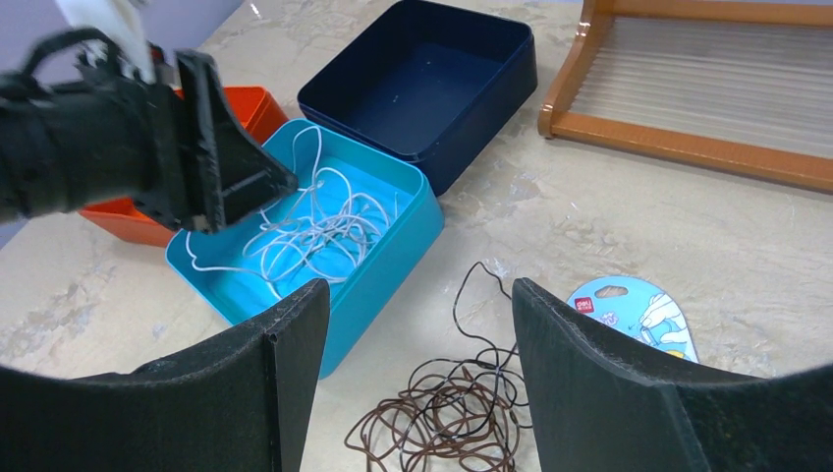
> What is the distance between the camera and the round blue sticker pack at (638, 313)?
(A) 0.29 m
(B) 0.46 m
A
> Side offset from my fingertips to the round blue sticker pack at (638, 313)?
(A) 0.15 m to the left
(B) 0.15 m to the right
B
